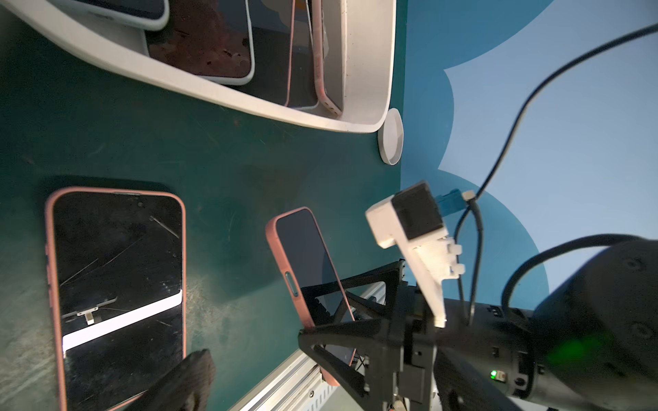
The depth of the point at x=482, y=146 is 0.520 m.
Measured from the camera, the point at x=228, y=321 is 0.241 m away.
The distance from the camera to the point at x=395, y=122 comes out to 0.513 m.
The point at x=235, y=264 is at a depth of 0.240 m.
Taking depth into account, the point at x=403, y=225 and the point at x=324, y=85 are 0.198 m apart.
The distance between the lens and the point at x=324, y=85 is 0.268 m.
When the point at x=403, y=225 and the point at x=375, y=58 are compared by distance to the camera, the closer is the point at x=403, y=225.
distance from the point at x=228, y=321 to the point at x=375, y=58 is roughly 0.347 m
